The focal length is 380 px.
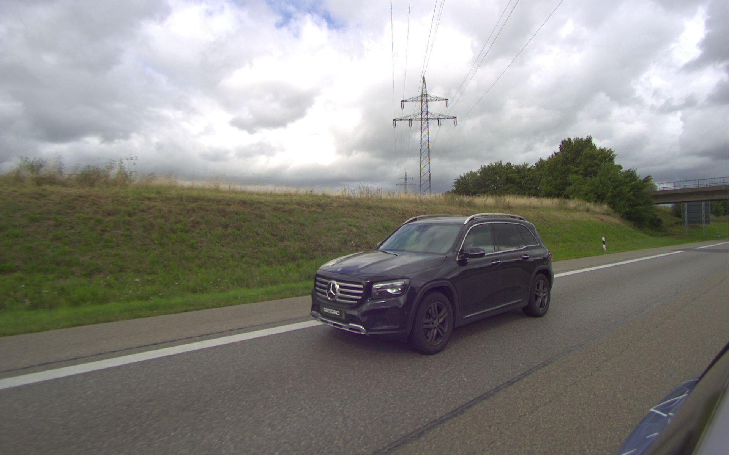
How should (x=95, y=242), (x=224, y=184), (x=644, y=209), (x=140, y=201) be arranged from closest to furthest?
(x=95, y=242)
(x=140, y=201)
(x=224, y=184)
(x=644, y=209)

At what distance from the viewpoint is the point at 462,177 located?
235 ft

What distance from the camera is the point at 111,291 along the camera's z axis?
25.6 feet

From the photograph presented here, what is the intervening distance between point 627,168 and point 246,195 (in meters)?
54.4

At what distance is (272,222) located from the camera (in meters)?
12.7

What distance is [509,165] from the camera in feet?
211

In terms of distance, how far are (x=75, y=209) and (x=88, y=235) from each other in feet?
3.40

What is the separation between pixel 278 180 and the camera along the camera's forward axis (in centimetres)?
1546

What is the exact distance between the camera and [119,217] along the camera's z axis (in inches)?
391

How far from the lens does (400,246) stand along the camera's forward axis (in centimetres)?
630

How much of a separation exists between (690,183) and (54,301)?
66304mm

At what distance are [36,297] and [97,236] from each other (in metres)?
2.35

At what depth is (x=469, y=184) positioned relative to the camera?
2795 inches

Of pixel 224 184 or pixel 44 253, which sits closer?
pixel 44 253

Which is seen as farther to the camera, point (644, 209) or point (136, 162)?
point (644, 209)

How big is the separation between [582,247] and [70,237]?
25.8 metres

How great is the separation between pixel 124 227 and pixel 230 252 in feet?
8.93

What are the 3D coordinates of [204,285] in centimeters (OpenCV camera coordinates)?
(-372, 144, 901)

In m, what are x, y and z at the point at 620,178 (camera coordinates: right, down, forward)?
(30.90, -5.09, 44.54)

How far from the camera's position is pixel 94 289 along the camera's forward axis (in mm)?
7696

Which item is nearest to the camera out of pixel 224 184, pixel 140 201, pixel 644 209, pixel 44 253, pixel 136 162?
pixel 44 253

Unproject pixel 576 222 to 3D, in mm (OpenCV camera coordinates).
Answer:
(17549, -98, 30424)

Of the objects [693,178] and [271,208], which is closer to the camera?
[271,208]
